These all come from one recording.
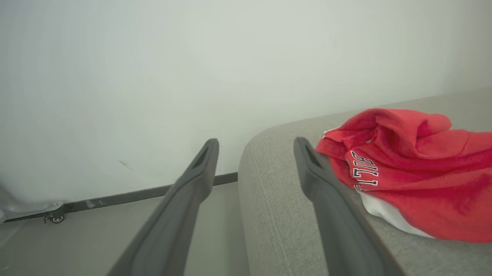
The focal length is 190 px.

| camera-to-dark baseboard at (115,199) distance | 0.832 m |
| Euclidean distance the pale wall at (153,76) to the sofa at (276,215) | 0.585 m |
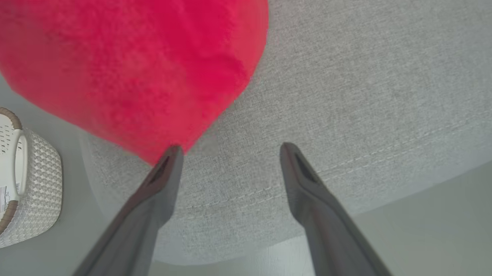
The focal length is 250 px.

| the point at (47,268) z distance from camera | 0.377 m |
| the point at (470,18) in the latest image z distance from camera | 0.224 m |
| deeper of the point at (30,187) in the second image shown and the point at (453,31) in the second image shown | the point at (30,187) in the second image shown |
